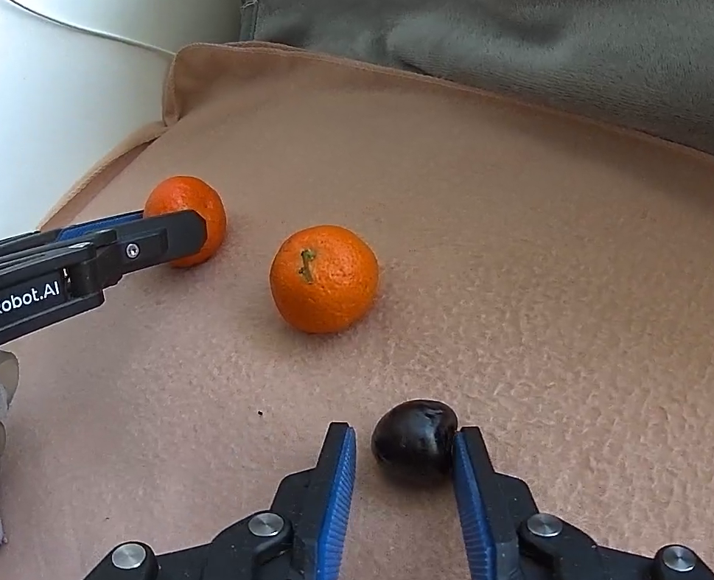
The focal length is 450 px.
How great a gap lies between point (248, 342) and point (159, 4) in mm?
260

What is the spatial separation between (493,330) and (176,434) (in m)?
0.116

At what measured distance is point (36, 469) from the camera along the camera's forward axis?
0.488 ft

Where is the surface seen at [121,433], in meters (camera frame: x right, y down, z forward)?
(-0.092, 0.053, 0.152)

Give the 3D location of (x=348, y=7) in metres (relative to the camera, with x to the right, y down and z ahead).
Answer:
(-0.009, -0.177, 0.246)

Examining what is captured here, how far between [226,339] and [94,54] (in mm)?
229

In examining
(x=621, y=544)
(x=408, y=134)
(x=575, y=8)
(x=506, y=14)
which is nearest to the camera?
(x=621, y=544)

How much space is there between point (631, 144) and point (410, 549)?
0.616 ft

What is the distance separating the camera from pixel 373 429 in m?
0.133

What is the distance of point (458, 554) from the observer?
104 mm

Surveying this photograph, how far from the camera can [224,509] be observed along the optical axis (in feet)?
0.417

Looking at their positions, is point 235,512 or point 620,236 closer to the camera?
point 235,512

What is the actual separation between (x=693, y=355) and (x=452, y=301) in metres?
0.085

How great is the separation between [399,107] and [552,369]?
166mm

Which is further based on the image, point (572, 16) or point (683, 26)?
point (572, 16)

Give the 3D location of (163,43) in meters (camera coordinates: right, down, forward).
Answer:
(-0.142, -0.179, 0.272)

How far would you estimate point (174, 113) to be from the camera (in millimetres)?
301

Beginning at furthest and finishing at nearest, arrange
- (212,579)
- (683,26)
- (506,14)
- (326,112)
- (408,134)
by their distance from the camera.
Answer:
(326,112) > (408,134) > (506,14) > (683,26) > (212,579)

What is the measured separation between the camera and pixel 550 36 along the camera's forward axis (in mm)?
167

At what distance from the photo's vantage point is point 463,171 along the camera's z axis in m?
0.192

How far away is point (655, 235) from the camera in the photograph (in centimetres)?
14.7

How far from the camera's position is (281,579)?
2.56 inches

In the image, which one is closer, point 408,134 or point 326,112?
point 408,134
